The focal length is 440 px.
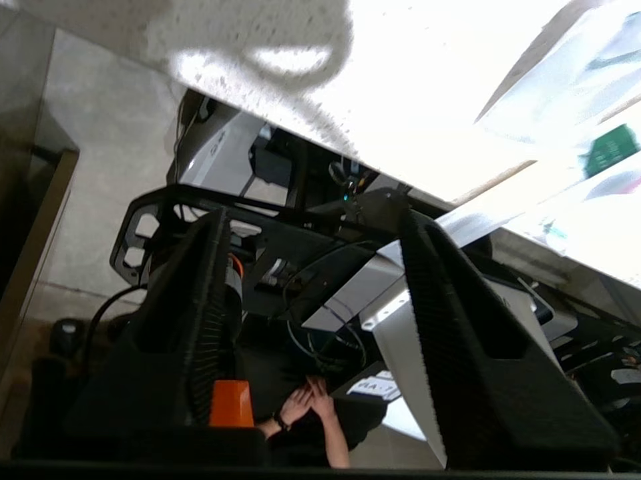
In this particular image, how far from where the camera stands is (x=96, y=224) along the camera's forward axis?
1.290 m

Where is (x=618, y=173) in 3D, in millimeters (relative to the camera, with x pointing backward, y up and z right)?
(-288, 42, 185)

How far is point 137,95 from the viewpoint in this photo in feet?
3.427

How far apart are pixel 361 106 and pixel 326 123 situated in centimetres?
2.1

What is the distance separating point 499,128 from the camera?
0.245 m

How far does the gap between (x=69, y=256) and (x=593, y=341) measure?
1413 mm

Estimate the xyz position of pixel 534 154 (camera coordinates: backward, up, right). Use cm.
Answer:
(-27.2, 5.1, 12.7)

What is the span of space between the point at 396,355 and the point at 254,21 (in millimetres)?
418

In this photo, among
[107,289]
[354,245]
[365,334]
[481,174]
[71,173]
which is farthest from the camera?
[107,289]

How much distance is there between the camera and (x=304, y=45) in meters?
0.203

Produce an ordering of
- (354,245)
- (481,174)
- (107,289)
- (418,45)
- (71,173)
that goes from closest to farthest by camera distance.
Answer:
(418,45) < (481,174) < (354,245) < (71,173) < (107,289)

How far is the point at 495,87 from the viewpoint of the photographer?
238mm

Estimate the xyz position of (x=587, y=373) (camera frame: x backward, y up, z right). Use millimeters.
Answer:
(-713, -210, 416)

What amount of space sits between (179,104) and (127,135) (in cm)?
16.7

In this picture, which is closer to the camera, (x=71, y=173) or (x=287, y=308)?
(x=287, y=308)

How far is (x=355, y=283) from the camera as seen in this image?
468 millimetres

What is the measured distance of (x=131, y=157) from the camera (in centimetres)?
115.6

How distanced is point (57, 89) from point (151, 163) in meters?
0.292

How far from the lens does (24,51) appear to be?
70.0cm

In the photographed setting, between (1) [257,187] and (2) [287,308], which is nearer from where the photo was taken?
(2) [287,308]

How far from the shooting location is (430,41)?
8.33 inches

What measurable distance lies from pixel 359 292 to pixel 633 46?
1.075 feet

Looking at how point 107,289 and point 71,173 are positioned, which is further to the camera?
point 107,289
